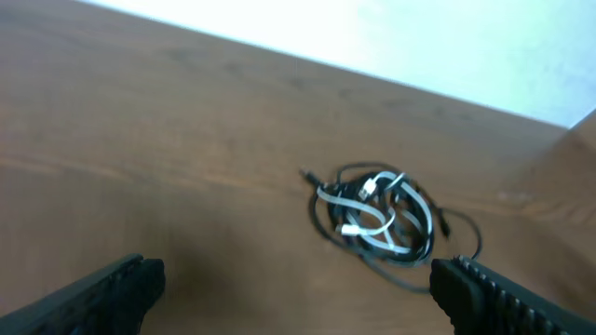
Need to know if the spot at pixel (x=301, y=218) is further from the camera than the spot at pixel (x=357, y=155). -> Nope
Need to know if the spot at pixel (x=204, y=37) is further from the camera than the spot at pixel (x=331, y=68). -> Nope
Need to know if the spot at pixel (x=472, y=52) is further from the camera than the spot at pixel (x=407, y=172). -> Yep
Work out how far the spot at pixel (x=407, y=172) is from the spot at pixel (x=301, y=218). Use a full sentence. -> In the real scene, the spot at pixel (x=407, y=172) and the spot at pixel (x=301, y=218) are separated by 211 mm, point to point.
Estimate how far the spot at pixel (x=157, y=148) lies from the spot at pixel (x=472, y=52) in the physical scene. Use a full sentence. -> The spot at pixel (x=472, y=52) and the spot at pixel (x=157, y=148) are 652 mm apart.
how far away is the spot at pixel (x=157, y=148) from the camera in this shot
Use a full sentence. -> The estimated depth of the spot at pixel (x=157, y=148) from the camera is 334 mm.
